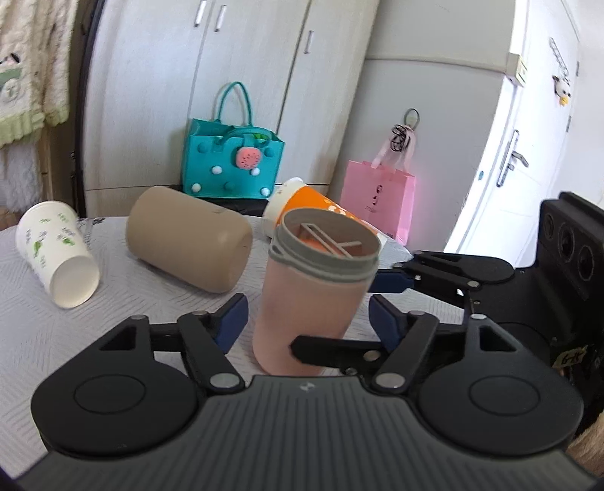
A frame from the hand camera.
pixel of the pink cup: (310, 302)
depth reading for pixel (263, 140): 31 in
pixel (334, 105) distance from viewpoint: 44 in
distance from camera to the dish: Not in this picture
